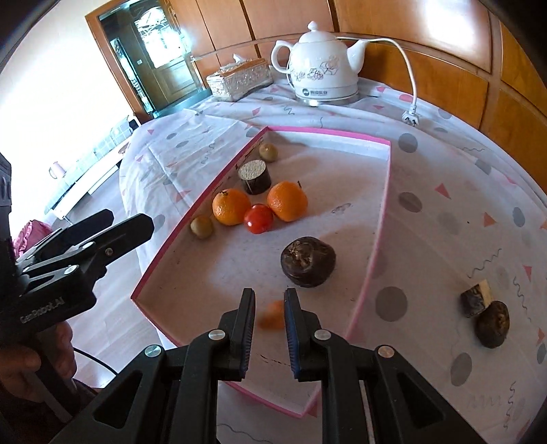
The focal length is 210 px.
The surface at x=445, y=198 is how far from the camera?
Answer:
About 0.189m
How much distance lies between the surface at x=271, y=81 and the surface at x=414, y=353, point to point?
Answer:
About 0.727m
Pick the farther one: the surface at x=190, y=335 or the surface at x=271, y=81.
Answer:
The surface at x=271, y=81
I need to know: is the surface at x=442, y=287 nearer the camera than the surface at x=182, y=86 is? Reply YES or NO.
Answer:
YES
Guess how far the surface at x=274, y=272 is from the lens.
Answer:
About 0.187m
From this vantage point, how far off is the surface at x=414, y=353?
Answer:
About 0.120m
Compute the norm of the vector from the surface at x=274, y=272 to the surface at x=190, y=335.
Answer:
About 0.099m
